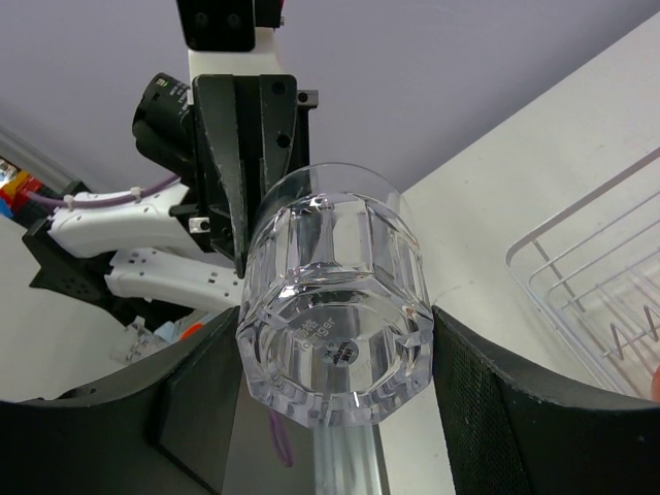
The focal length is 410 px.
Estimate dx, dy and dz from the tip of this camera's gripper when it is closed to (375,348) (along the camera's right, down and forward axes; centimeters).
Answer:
(1.4, 1.3, -1.5)

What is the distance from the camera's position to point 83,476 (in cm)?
5.7

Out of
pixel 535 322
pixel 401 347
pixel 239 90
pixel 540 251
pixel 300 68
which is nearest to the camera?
pixel 401 347

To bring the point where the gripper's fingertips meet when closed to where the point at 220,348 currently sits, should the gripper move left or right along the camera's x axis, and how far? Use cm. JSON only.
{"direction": "left", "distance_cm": 3.2}

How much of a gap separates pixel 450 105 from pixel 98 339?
2280mm

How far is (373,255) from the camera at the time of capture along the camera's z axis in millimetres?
129

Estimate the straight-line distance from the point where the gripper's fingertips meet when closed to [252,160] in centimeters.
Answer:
12.3

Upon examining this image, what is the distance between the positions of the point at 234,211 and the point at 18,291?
90.93 inches

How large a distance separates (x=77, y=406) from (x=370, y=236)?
9.7cm

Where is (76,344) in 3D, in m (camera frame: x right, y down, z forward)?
(-1.374, 0.478, 2.108)

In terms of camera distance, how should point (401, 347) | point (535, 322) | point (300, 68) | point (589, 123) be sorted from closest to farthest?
point (401, 347) < point (535, 322) < point (589, 123) < point (300, 68)

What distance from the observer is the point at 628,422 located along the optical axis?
44mm

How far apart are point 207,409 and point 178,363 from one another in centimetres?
1.9

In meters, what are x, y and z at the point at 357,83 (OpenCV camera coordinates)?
(0.030, -0.273, 0.645)

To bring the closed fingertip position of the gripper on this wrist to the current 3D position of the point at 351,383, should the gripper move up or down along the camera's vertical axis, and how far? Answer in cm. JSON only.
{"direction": "down", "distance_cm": 2.6}

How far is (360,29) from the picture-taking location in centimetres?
59.4

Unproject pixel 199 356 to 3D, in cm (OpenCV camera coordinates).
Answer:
(-3.3, 2.5, 9.7)

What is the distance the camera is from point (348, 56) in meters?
0.618

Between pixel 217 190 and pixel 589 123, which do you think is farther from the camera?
pixel 589 123

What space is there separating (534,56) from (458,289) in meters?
0.410

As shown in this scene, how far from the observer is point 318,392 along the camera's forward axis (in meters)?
0.138

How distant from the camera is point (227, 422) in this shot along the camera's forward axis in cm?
11.9

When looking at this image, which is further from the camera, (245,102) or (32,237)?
(32,237)

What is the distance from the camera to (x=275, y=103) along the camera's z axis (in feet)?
0.755

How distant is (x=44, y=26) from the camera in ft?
1.835

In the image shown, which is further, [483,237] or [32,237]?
[483,237]

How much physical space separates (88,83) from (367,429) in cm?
64.0
